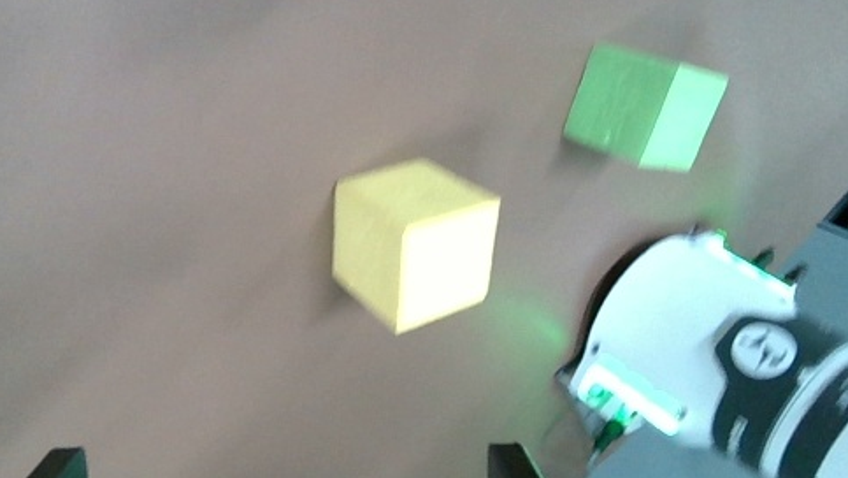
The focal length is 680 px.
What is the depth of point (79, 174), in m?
0.284
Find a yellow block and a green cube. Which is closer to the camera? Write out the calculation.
Yellow block: at (413, 225), depth: about 31.7 cm
Green cube: at (643, 108), depth: about 39.9 cm
Comparison: 31.7 < 39.9
Answer: yellow block
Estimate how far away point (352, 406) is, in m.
0.445
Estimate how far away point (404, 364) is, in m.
0.457
